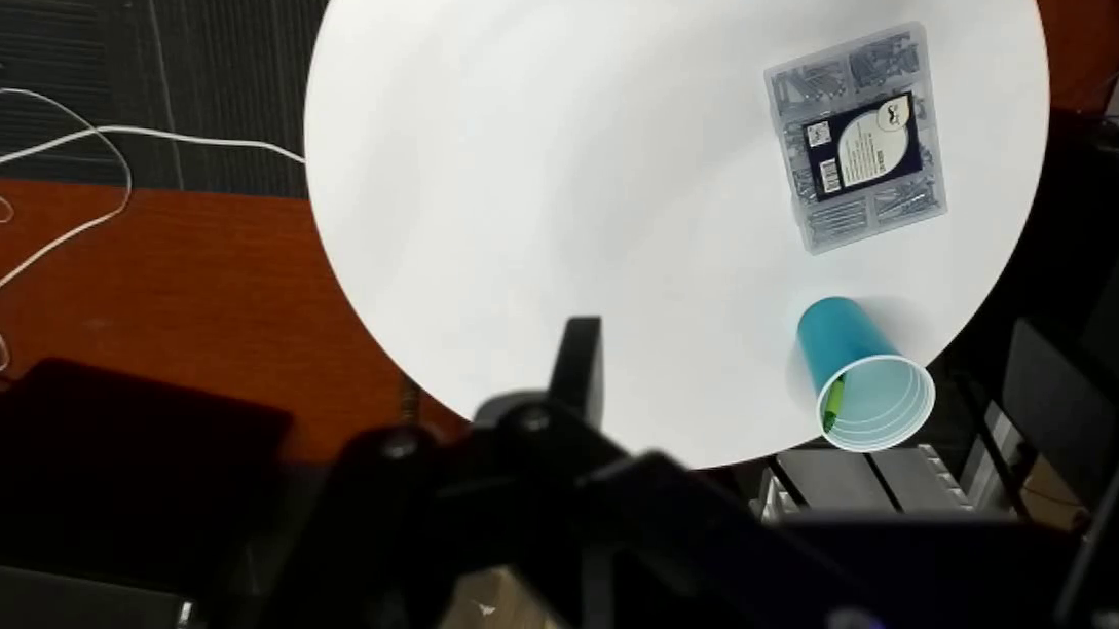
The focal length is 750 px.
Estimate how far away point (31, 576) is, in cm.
115.8
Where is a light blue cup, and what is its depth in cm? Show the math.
Pixel: (886, 409)
Edge pixels: (797, 328), (909, 436)
Apparent size = √((909 - 797)² + (436 - 328)²) = 156 px
Physical size ≈ 12.7 cm
Depth = focal length · physical size / apparent size = 750 · 12.7 / 156 = 61.1 cm
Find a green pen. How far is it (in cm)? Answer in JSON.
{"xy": [835, 389], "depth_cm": 61.9}
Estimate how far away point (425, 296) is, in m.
0.644
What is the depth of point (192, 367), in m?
1.461
